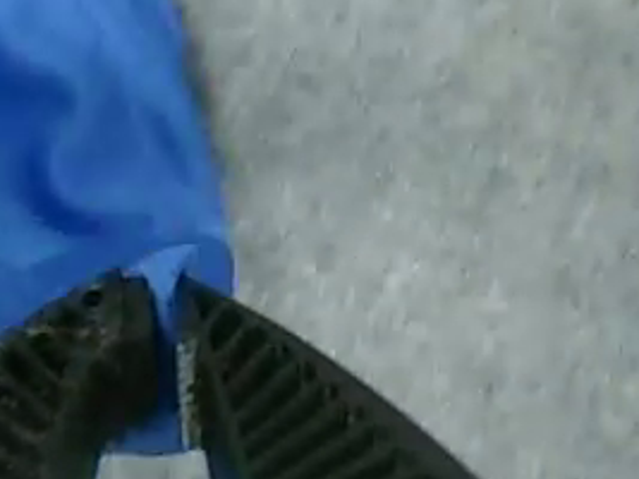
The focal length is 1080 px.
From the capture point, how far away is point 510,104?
29.3 centimetres

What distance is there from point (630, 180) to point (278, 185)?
0.315ft

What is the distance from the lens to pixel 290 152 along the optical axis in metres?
0.28

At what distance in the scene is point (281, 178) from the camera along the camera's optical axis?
0.28m

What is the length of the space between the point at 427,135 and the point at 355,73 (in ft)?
0.08

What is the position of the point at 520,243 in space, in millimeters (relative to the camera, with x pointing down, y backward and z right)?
(1, -297, 54)

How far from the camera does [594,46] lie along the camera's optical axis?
295mm

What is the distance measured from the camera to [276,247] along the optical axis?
0.28m

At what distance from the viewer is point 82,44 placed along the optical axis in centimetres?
23.0

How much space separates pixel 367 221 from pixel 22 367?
0.595ft

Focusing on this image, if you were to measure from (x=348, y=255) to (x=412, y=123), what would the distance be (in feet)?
0.13

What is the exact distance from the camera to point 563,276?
11.79 inches

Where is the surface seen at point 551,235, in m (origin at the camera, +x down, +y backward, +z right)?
(-0.001, -0.298, 0.062)

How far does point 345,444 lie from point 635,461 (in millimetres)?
221

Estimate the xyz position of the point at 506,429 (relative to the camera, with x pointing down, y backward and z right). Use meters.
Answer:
(0.050, -0.300, 0.049)

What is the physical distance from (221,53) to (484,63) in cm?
7.1

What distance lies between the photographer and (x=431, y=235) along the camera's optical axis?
0.959 ft

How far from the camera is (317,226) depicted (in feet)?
0.94
